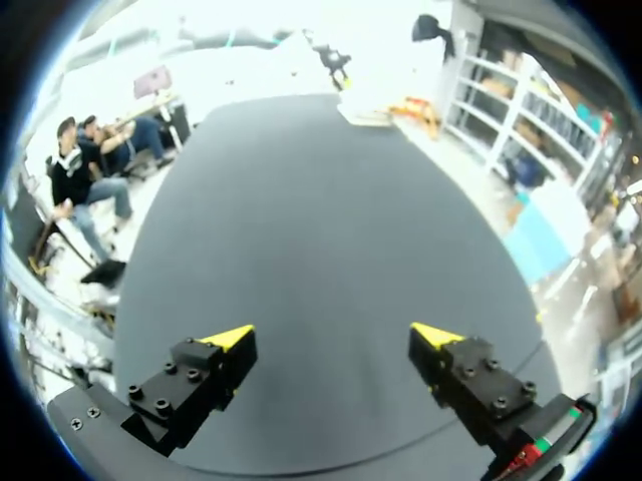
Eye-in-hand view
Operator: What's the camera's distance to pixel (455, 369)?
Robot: The camera is 61mm from pixel (455, 369).
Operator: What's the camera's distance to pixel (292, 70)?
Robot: The camera is 1820mm from pixel (292, 70).
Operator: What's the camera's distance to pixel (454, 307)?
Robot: The camera is 250mm from pixel (454, 307).
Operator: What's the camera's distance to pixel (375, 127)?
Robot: The camera is 586mm from pixel (375, 127).
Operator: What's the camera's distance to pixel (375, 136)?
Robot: The camera is 538mm from pixel (375, 136).
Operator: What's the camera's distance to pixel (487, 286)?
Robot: The camera is 273mm from pixel (487, 286).
